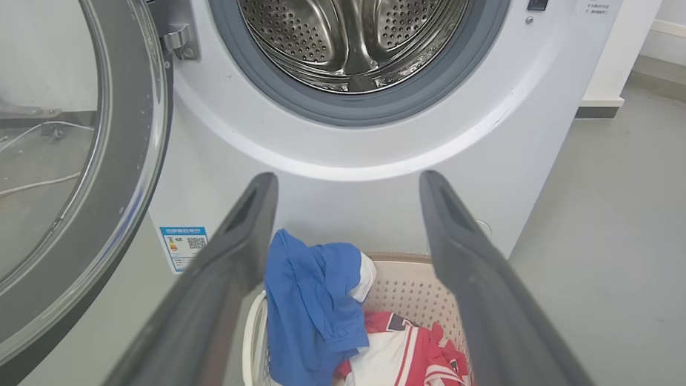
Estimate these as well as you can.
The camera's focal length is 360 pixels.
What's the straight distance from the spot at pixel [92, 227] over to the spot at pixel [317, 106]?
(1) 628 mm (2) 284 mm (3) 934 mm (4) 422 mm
(2)
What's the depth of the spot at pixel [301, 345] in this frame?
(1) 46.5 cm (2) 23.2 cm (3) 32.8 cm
(1)
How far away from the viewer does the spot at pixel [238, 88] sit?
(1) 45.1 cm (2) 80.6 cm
(1)
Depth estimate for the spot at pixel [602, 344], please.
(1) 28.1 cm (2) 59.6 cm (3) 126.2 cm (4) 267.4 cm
(2)
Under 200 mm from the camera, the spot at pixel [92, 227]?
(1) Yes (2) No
(2)
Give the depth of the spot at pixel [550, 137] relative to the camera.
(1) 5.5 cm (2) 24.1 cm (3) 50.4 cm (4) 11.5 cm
(3)
